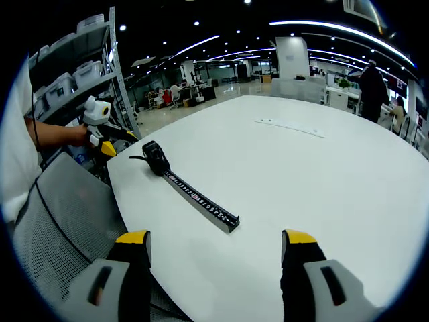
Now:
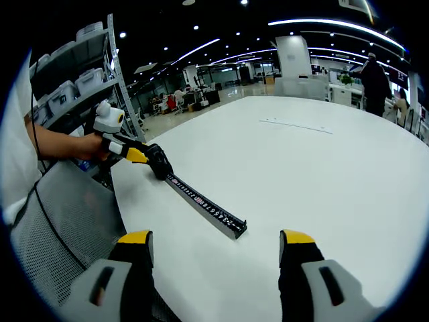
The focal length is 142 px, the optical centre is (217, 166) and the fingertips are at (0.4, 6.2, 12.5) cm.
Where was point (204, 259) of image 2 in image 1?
[200, 251]
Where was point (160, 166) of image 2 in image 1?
[158, 163]
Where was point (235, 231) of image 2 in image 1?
[229, 226]
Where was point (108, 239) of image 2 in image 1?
[107, 234]
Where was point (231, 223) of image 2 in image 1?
[225, 218]
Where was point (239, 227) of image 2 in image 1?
[233, 222]
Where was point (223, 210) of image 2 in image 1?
[218, 206]
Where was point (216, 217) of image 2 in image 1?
[211, 213]
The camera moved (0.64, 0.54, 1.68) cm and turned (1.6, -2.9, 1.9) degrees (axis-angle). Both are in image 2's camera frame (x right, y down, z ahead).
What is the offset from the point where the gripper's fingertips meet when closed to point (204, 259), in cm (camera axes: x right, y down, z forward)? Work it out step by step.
Match in image 1: (200, 251)
Lens distortion: too large to triangulate
Depth ≈ 16.8 cm
Right of the camera ≈ -1.8 cm
Down from the camera ≈ 13.0 cm
Offset = (right, down, depth) - fingertips = (-1.8, 13.0, 16.8) - (0.4, 6.2, 12.5) = (-2.2, 6.8, 4.3) cm
Would closing now pinch that exact spot? no
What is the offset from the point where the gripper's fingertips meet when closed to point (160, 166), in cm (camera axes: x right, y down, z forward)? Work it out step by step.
Match in image 1: (158, 163)
Lens distortion: small
Corrected for the turn = (158, 163) rotated by (-1.6, 2.9, -1.9) degrees = (166, 169)
Parallax in x = 166 - 160 = 6 px, too small to triangulate
Depth ≈ 33.5 cm
Right of the camera ≈ -14.1 cm
Down from the camera ≈ 0.1 cm
Offset = (right, down, depth) - fingertips = (-14.1, 0.1, 33.5) - (0.4, 6.2, 12.5) = (-14.5, -6.1, 21.0) cm
Would closing now pinch that exact spot? no
